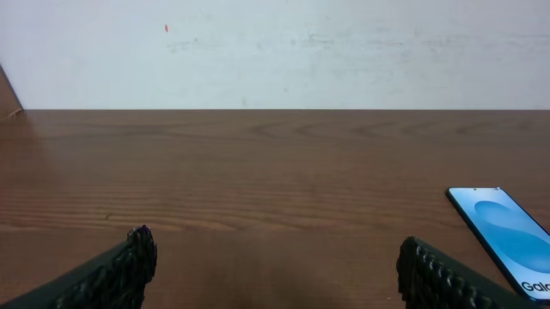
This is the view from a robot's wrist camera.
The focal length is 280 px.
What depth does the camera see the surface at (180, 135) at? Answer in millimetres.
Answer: 516 millimeters
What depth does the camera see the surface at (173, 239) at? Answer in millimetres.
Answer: 309 millimeters
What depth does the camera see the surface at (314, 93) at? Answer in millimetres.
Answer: 596 millimeters
